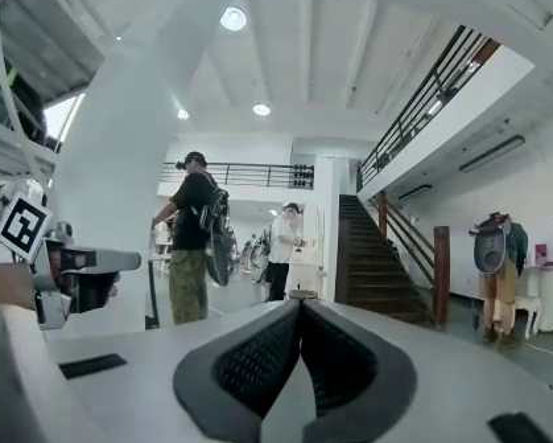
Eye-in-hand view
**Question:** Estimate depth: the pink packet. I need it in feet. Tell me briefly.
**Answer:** I'd need a view that shows the pink packet, and this one doesn't.

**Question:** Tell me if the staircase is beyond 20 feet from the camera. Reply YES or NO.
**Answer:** NO

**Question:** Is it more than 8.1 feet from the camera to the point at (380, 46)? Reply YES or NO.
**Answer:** YES

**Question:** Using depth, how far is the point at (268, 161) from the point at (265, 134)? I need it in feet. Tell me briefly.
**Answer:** Best guess: 3.3 feet.

